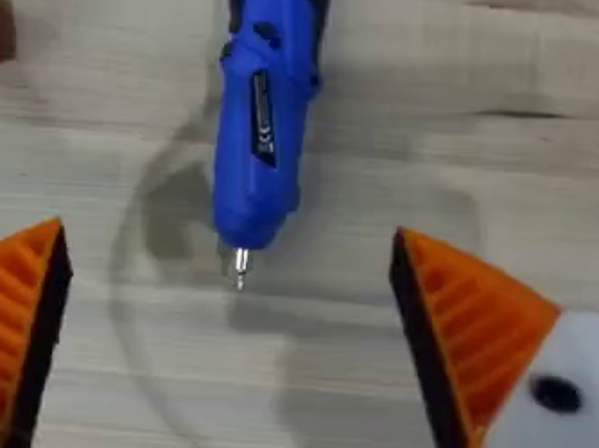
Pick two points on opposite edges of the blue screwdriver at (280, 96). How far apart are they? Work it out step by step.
Physical size ≈ 4.8 cm
Endpoints: (225, 91), (313, 99)
Apparent size = √((313 - 225)² + (99 - 91)²) = 88 px
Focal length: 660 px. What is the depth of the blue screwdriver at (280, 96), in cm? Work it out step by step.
Distance from the camera = focal length · physical size / apparent size = 660 · 4.8 / 88 = 36.0 cm
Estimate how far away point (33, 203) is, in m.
0.388
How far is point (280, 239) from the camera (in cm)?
39.1
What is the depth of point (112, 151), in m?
0.384
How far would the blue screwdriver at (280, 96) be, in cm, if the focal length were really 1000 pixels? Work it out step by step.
Distance from the camera = focal length · physical size / apparent size = 1000 · 4.8 / 88 = 54.5 cm
